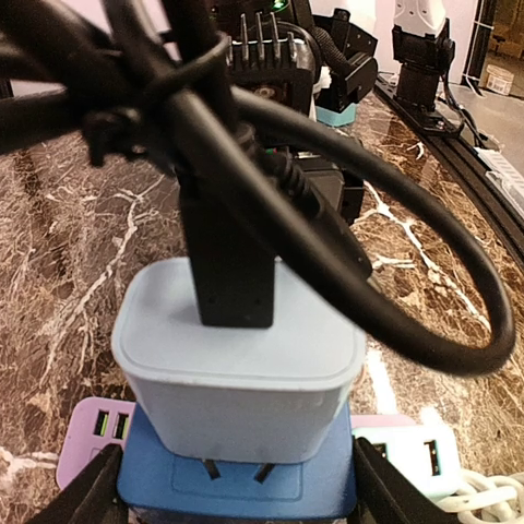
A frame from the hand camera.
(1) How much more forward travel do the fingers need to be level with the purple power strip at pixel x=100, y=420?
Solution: 4.6cm
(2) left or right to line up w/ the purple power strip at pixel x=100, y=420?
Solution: left
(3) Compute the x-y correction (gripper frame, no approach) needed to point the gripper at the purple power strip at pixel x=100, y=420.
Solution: 6.0cm to the left, then 3.8cm down
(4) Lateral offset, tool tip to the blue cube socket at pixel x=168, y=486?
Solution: 1.7cm to the left
